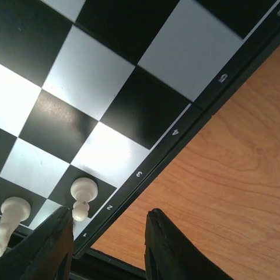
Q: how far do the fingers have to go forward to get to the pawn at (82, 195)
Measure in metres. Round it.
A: 0.03
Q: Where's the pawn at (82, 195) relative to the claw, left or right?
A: left
